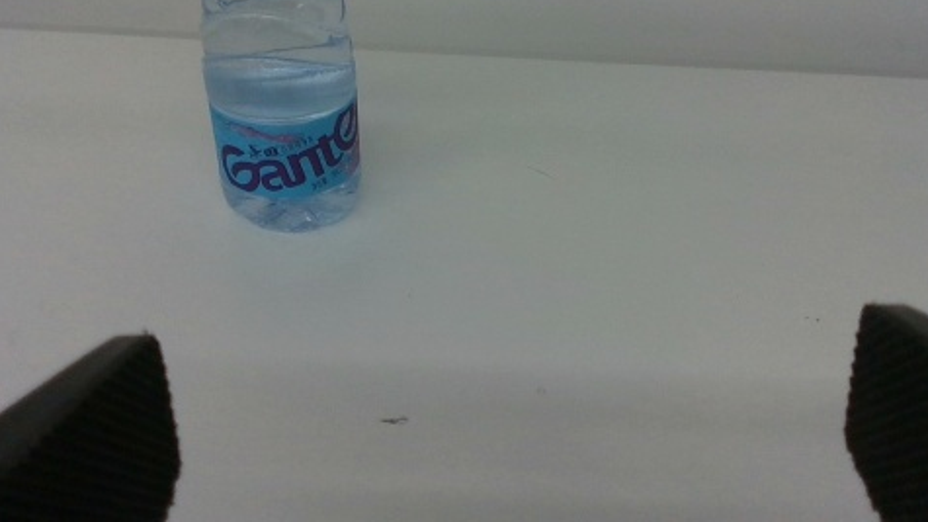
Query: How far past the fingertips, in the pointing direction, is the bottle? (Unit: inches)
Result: 10.2 in.
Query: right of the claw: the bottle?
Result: No.
